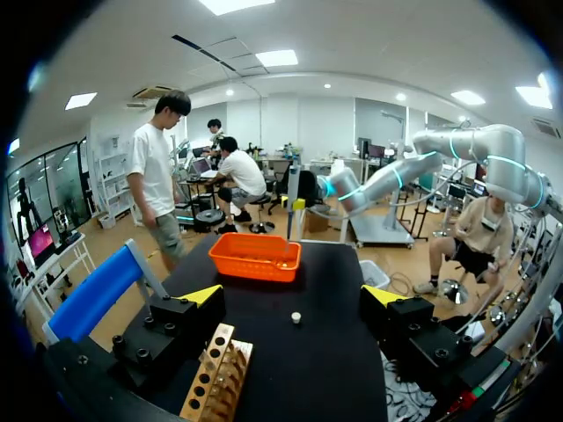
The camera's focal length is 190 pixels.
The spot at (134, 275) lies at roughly 264 millimeters from the camera.
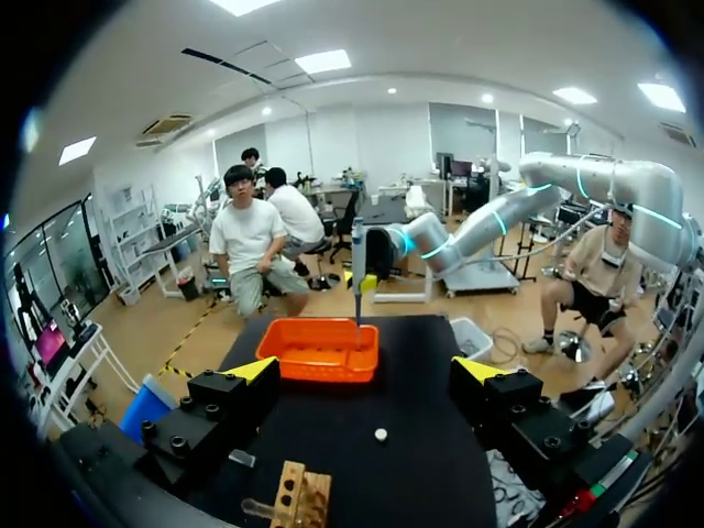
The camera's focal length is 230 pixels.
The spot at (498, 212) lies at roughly 556 millimeters from the camera.
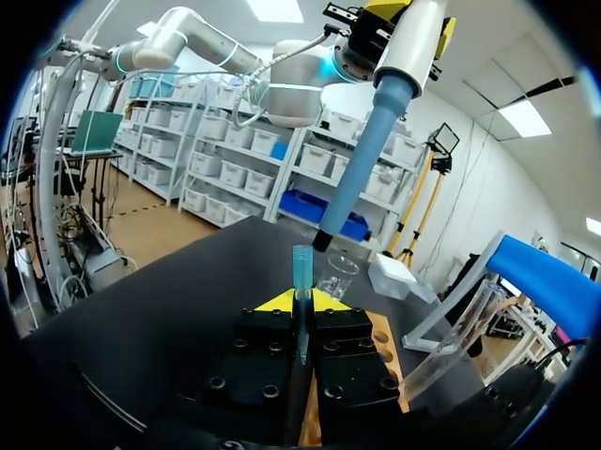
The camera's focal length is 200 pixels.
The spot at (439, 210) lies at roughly 2069 millimeters from the camera.
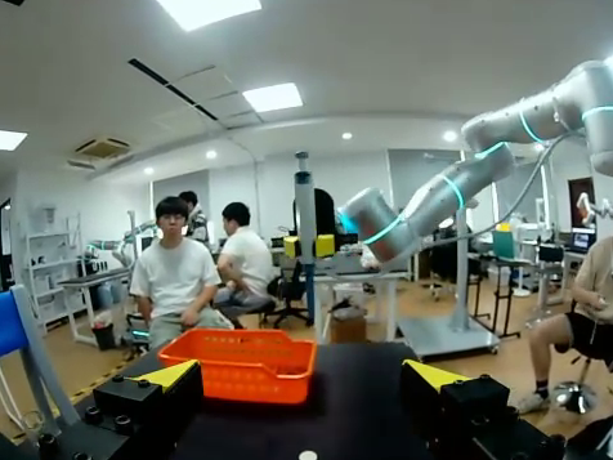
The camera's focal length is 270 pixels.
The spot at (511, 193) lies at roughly 4806 millimeters from the camera.
